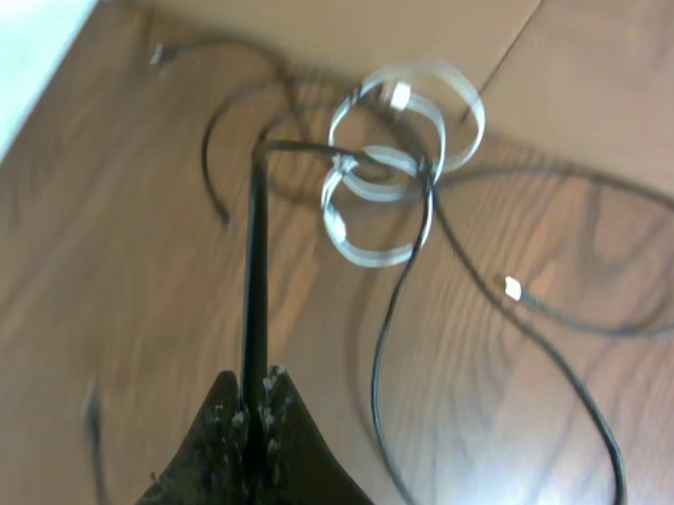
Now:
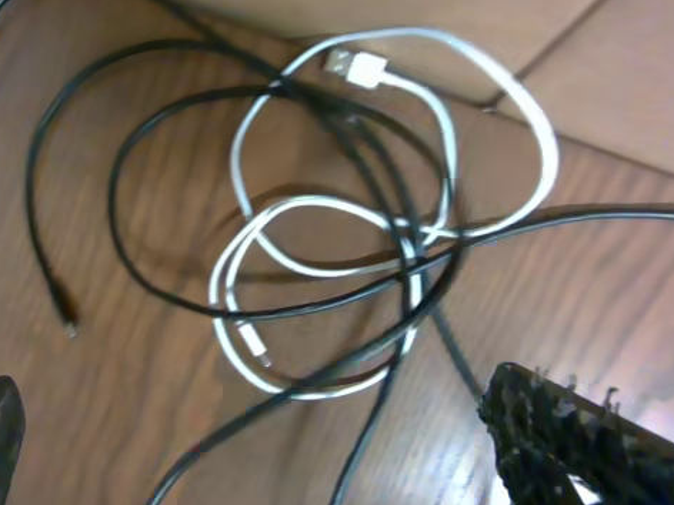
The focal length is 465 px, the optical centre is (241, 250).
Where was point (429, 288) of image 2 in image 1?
[435, 206]
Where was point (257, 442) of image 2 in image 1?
[339, 293]
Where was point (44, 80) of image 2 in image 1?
[216, 93]
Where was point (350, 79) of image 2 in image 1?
[393, 103]
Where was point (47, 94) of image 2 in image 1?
[217, 100]
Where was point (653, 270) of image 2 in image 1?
[543, 198]
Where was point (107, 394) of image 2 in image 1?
[245, 269]
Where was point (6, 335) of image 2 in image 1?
[177, 235]
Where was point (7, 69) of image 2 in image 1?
[192, 85]
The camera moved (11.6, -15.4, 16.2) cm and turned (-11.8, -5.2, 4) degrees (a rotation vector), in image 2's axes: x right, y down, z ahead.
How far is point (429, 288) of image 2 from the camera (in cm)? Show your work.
In image 1: (435, 206)
Lens distortion: small
With the camera's turn undone = (435, 206) rotated by (11.8, 5.2, -4) degrees = (490, 85)
Shift in y = 85 - 288 = -203 px
Pixels from centre = 85 - 250 = -165 px
Depth = (focal length * move down - pixels from centre * move ahead) / shift = (465 * (-15.4) - (-165) * 16.2) / (-203) = (-7161 - (-2673)) / (-203) = -4488 / (-203) = 22.1 cm
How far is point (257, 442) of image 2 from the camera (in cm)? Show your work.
In image 1: (339, 293)
Lens distortion: small
With the camera's turn undone = (339, 293) rotated by (11.8, 5.2, -4) degrees = (384, 188)
Shift in y = 188 - 442 = -254 px
Pixels from centre = 188 - 250 = -62 px
Depth = (focal length * move down - pixels from centre * move ahead) / shift = (465 * (-15.4) - (-62) * 16.2) / (-254) = (-7161 - (-1004.4)) / (-254) = -6156.6 / (-254) = 24.2 cm
